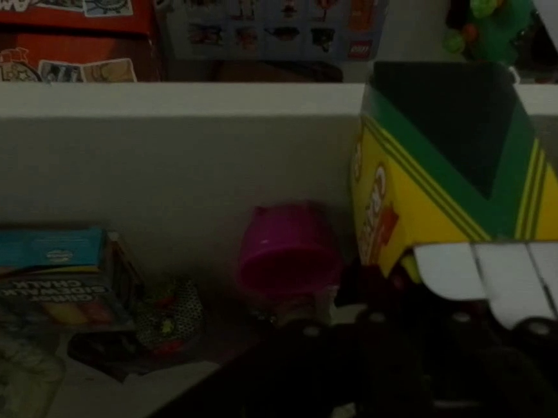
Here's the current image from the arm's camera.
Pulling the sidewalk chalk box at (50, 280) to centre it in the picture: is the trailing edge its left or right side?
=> left
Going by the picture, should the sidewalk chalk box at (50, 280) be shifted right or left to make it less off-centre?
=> right
